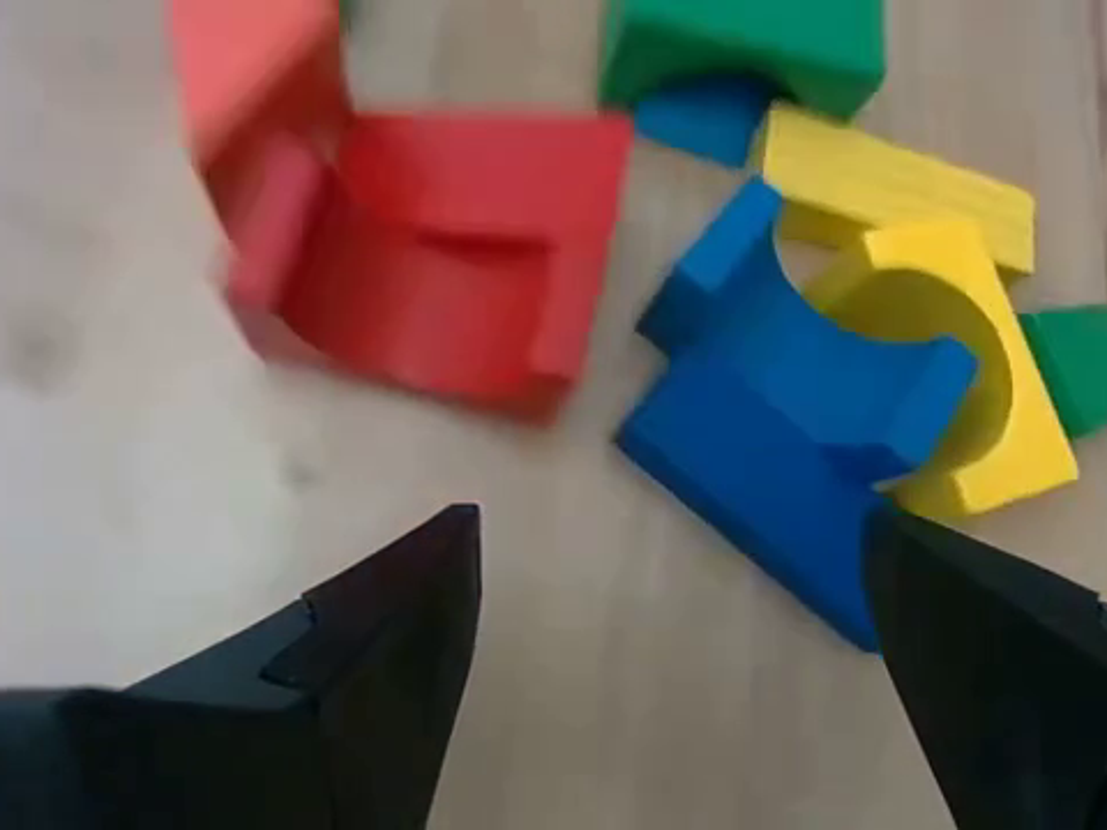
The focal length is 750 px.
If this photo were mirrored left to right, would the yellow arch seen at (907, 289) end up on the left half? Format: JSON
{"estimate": "yes"}
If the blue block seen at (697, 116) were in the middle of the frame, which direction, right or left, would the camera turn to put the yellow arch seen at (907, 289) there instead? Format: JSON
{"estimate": "right"}
